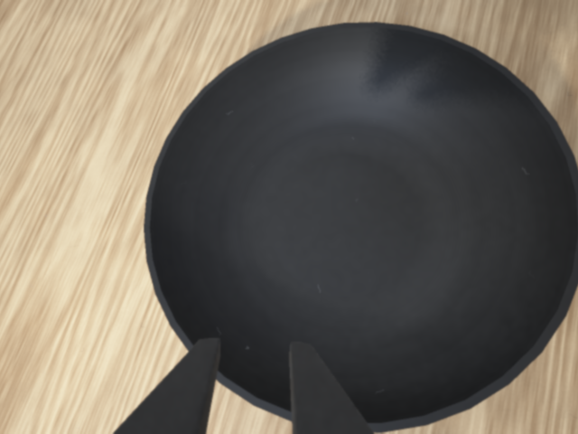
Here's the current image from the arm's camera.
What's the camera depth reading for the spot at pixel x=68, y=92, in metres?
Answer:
0.26m
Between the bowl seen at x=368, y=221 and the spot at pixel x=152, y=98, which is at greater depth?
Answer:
the spot at pixel x=152, y=98
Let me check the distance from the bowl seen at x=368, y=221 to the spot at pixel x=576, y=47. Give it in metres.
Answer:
0.14m
